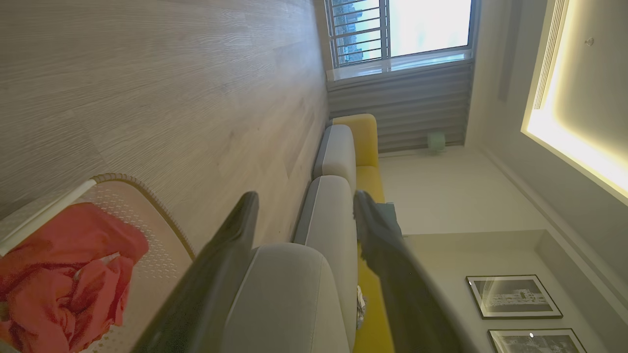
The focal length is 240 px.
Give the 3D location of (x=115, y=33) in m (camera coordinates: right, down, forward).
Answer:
(-0.416, -0.289, 0.489)

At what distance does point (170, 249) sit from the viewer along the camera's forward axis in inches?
17.50

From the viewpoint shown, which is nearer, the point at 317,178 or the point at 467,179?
the point at 317,178

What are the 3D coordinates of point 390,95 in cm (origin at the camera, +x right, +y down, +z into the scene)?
(125.3, -118.1, 384.0)

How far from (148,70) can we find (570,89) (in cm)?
373.2

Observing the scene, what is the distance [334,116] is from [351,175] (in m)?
2.049

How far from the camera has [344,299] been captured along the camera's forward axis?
113.7 cm

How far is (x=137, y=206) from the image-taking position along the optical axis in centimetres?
38.9

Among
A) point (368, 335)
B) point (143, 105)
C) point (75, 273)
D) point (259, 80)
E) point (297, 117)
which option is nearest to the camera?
point (75, 273)

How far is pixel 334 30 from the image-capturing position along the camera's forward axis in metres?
3.521

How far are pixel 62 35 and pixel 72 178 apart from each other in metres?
0.251

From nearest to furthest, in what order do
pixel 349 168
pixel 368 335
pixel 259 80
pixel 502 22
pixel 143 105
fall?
pixel 143 105 → pixel 259 80 → pixel 368 335 → pixel 349 168 → pixel 502 22

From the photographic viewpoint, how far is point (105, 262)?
373mm

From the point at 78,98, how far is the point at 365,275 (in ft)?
6.068

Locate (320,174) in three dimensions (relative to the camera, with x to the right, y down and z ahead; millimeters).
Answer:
(75, 43, 2125)

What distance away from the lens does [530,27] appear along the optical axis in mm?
2818

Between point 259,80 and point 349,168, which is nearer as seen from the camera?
point 259,80

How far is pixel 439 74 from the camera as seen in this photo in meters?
3.671

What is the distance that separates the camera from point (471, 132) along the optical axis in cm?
403.8

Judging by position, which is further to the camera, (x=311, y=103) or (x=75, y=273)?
(x=311, y=103)

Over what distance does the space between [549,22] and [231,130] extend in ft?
11.275

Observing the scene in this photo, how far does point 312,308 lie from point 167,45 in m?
0.786

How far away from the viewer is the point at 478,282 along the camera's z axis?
8.314ft
